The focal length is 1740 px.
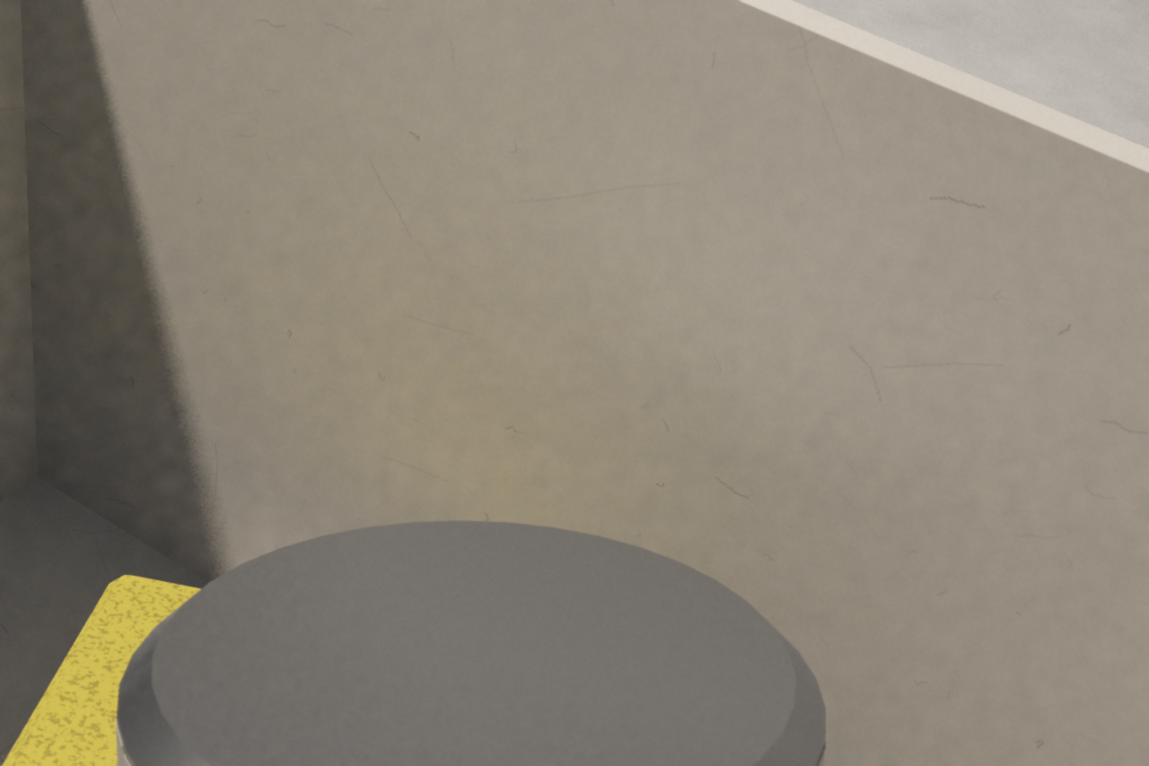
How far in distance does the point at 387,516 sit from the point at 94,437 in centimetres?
7.6

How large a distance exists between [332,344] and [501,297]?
0.136 ft

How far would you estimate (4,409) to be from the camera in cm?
35.6

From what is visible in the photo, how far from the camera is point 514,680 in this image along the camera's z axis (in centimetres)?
20.5

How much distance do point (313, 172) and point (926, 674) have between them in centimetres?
12.8

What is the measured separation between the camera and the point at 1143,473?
23.1 centimetres

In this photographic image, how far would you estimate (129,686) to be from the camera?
20.4 centimetres

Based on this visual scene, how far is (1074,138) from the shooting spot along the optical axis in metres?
0.21

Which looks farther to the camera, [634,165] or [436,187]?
[436,187]

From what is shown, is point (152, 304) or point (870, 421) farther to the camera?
point (152, 304)

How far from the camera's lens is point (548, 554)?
23.7 centimetres

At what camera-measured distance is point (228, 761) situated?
0.607ft

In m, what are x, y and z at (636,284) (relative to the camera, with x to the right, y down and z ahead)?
(0.009, -0.015, 0.263)

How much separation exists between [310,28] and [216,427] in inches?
3.65

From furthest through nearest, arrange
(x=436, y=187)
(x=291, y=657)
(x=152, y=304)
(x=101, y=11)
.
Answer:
(x=152, y=304), (x=101, y=11), (x=436, y=187), (x=291, y=657)

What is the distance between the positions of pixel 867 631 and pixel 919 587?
1.4 cm

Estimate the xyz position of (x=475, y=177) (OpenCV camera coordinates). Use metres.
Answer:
(-0.015, -0.032, 0.270)

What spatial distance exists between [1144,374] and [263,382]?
0.533 feet

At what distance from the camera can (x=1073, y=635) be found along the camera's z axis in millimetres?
250

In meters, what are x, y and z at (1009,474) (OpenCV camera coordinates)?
(0.061, 0.013, 0.243)

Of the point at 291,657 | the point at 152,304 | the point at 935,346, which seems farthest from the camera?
the point at 152,304

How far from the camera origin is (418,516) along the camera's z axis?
31.5cm
